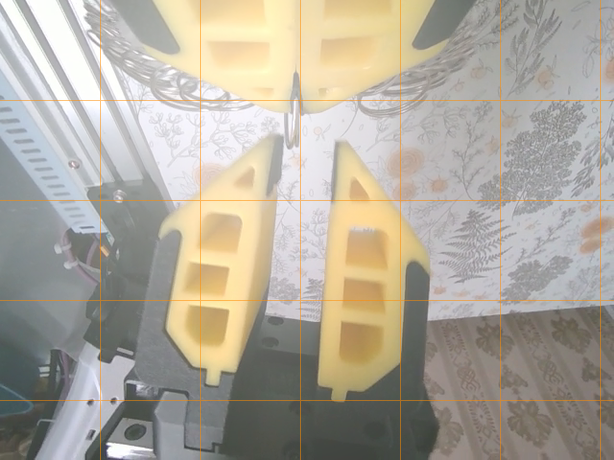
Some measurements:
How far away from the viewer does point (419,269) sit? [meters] 0.093 m
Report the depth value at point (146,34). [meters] 0.059 m
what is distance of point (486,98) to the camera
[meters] 0.344 m
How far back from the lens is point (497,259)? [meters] 0.527 m
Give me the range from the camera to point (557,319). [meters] 0.698 m
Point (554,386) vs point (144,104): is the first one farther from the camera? Yes
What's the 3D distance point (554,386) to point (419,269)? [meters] 0.699 m
